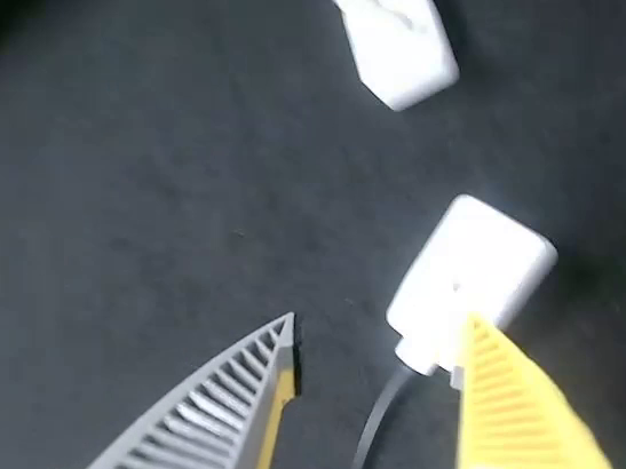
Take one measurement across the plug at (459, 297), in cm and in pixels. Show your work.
Actual span ≈ 5.5 cm
Edge pixels: (413, 367), (512, 219)
Apparent span = √((512 − 413)² + (367 − 219)²) = 178 px
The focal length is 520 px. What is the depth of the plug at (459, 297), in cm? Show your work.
Depth = focal length × actual span ÷ apparent span = 520 × 5.5 ÷ 178 = 16.1 cm
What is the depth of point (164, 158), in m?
0.276
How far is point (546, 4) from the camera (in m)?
0.186
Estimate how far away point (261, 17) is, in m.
0.260
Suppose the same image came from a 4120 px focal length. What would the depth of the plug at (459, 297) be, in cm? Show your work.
Depth = focal length × actual span ÷ apparent span = 4120 × 5.5 ÷ 178 = 127.3 cm
